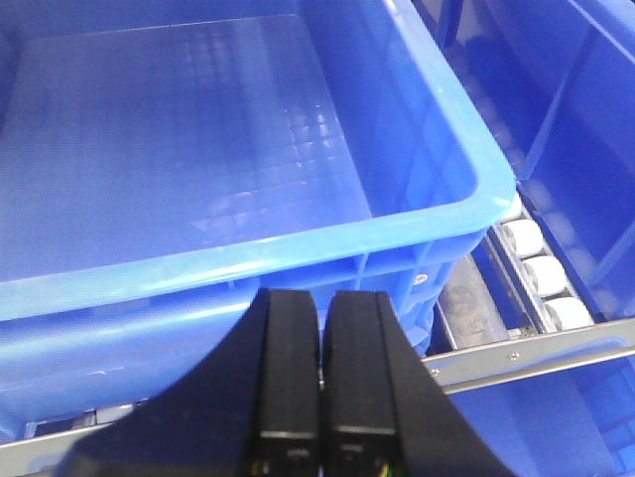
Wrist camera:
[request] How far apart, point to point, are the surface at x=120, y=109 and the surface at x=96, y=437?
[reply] 44.5 cm.
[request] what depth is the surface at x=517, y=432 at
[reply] 74.0 cm.
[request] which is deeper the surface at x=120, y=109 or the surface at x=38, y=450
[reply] The surface at x=120, y=109.
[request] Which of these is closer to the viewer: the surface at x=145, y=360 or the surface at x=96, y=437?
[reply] The surface at x=96, y=437.
